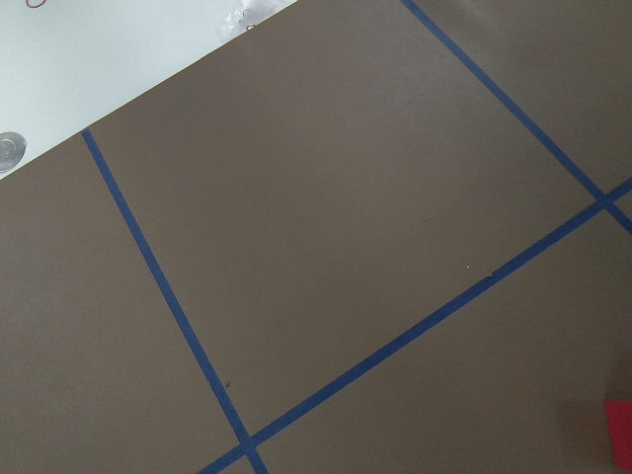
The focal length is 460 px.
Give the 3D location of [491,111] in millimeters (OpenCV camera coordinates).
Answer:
(184, -135, 482)

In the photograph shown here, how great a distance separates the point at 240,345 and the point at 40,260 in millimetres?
244

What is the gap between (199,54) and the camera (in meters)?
0.678

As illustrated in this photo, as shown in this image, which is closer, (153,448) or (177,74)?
(153,448)

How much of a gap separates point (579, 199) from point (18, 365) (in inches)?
22.76

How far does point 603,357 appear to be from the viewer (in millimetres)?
396

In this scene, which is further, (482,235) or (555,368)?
(482,235)

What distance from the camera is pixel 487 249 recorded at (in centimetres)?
43.8

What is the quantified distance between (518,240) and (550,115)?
0.143 meters

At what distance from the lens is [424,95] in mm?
498

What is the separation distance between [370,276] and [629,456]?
9.85 inches

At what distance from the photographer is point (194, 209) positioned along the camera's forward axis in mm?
489

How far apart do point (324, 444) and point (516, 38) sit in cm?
46.9

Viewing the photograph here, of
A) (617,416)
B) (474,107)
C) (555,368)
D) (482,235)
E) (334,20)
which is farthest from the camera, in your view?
(334,20)

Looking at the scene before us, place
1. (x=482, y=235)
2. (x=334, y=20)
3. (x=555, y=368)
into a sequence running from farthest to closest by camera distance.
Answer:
1. (x=334, y=20)
2. (x=482, y=235)
3. (x=555, y=368)

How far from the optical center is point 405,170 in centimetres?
47.3

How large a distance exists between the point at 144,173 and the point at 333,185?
212 mm

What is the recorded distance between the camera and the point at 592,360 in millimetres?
396

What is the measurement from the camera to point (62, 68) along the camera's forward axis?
0.700 metres

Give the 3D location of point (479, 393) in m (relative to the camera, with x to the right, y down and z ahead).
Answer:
(0.143, 0.135, 0.400)

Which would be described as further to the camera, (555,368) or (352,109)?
(352,109)

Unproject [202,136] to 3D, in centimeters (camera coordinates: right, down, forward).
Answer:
(-12.7, -11.5, 51.6)

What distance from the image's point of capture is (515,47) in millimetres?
502
